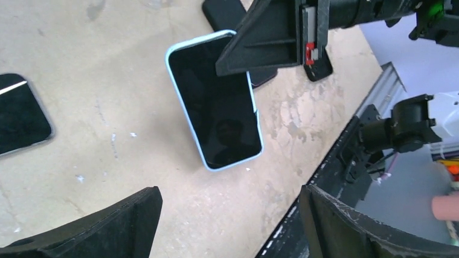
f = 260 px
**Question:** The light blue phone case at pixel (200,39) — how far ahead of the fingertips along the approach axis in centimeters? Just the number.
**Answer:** 15.1

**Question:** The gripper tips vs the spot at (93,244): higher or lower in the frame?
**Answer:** higher

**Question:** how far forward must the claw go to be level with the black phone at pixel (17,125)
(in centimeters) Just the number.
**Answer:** 9.3

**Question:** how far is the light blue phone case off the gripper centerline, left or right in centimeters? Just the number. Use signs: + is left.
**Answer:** 3.3

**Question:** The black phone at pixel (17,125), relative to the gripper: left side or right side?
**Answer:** left

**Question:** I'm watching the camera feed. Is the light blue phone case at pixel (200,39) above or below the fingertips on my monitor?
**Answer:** above

